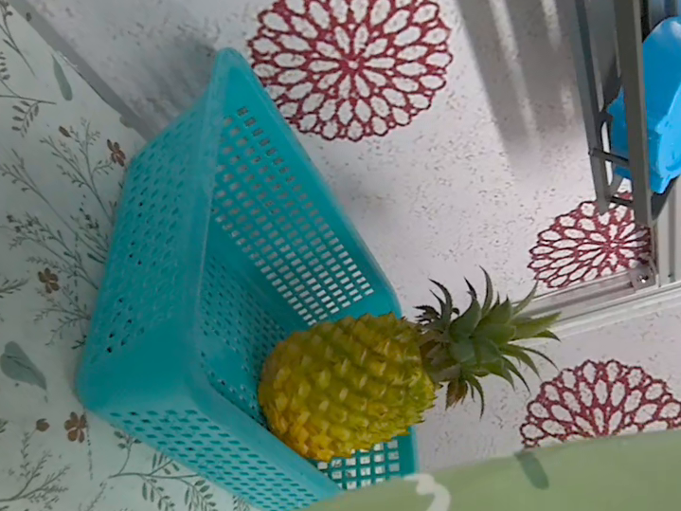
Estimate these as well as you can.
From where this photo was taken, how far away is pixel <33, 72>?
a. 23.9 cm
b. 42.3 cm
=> b
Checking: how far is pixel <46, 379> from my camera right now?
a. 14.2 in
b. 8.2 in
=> a
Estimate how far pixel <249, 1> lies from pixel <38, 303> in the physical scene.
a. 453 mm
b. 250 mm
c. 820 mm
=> b
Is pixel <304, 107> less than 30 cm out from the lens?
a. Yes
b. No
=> b
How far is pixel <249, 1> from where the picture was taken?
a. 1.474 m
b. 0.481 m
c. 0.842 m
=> b
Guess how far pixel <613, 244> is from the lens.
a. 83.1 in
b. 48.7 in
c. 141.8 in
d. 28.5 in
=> d
